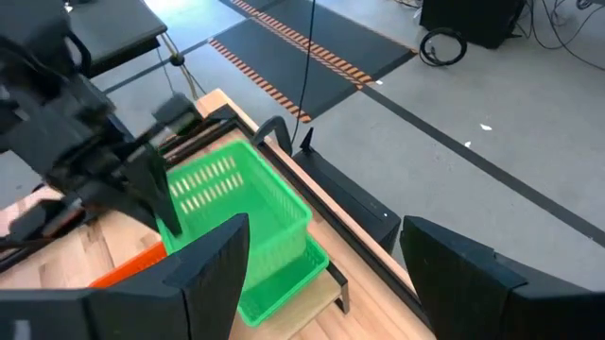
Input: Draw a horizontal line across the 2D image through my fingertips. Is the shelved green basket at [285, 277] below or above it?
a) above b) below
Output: b
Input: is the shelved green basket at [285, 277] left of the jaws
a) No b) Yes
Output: b
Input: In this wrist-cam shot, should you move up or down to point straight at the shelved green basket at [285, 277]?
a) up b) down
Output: b
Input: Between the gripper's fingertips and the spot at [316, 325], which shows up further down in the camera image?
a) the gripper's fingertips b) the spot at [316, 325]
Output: b
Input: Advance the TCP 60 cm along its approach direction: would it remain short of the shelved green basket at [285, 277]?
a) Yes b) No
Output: b
